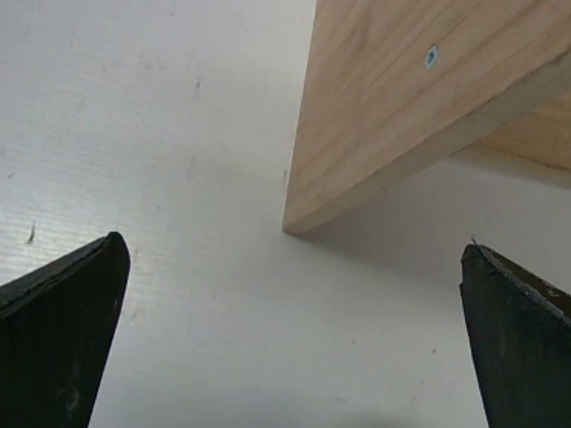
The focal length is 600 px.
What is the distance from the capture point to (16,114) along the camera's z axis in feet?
1.259

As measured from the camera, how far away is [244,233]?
0.407 meters

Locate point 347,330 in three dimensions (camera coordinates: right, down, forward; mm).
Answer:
(43, 79, 413)

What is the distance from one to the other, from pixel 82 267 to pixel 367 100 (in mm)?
195

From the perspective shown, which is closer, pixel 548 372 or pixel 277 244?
pixel 548 372

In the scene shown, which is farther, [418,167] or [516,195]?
[516,195]

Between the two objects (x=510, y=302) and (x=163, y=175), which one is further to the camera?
(x=163, y=175)

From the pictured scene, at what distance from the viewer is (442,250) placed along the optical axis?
0.442 metres

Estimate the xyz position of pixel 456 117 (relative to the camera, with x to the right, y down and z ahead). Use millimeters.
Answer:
(57, -32, 196)

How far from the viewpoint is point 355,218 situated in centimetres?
42.9

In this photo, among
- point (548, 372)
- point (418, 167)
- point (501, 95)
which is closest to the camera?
point (548, 372)

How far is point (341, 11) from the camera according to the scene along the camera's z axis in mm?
376

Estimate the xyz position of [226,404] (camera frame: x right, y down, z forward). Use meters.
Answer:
(-0.037, 0.119, 0.384)

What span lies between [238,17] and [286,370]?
251mm

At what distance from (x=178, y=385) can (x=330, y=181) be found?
163 mm

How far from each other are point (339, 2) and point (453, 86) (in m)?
0.206

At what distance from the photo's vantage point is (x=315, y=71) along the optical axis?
0.413m

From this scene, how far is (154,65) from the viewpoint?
0.412 meters

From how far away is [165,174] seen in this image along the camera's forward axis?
15.78 inches

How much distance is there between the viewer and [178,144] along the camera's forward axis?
407 mm

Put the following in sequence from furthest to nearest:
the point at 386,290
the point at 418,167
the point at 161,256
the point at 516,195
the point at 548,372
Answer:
the point at 516,195
the point at 386,290
the point at 161,256
the point at 418,167
the point at 548,372

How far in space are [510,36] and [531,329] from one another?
106 mm

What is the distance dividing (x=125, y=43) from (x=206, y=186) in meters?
0.113
